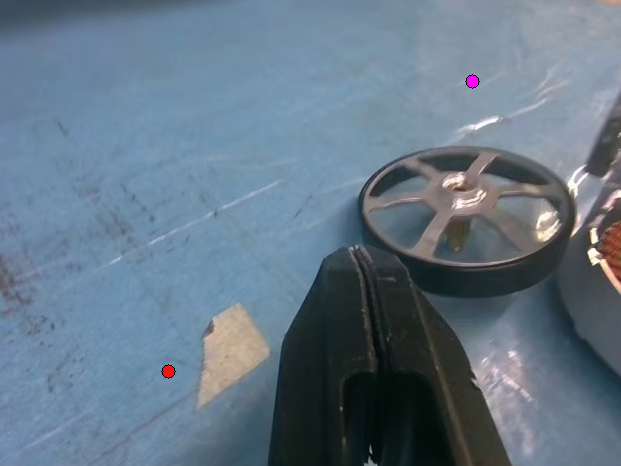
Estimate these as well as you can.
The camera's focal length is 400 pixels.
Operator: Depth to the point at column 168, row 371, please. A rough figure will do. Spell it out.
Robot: Thirteen centimetres
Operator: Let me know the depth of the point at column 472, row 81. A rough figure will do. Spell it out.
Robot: Twenty-nine centimetres
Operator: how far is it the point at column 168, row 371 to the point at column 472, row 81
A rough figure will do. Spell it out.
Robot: Twenty-eight centimetres
